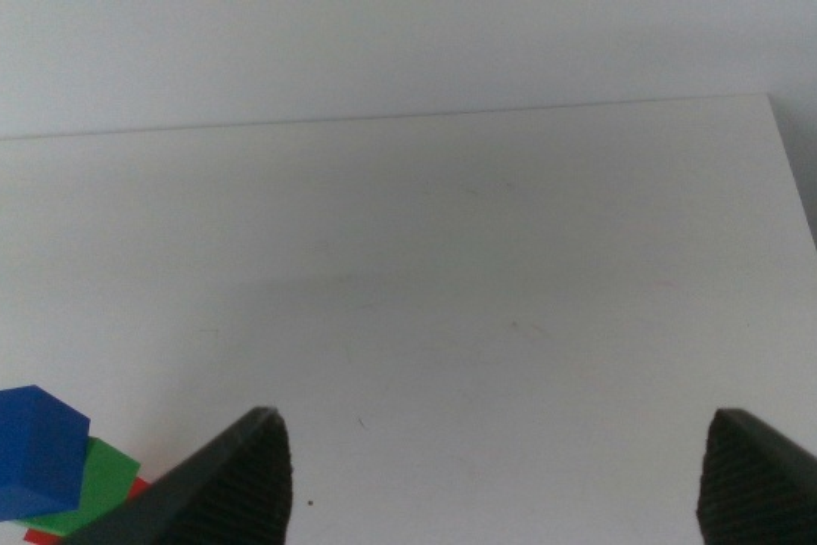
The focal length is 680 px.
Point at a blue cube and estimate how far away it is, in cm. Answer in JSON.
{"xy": [31, 430], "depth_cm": 33.9}
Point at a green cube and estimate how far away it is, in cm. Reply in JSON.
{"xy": [108, 467], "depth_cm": 38.4}
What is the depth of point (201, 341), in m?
0.527
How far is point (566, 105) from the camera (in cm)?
62.9
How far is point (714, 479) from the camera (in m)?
0.112
